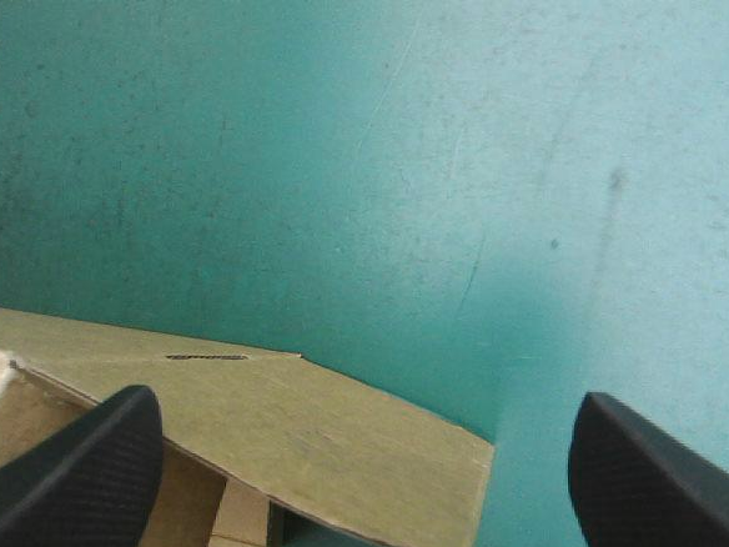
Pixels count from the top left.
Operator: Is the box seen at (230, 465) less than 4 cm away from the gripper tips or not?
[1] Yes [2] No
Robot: 1
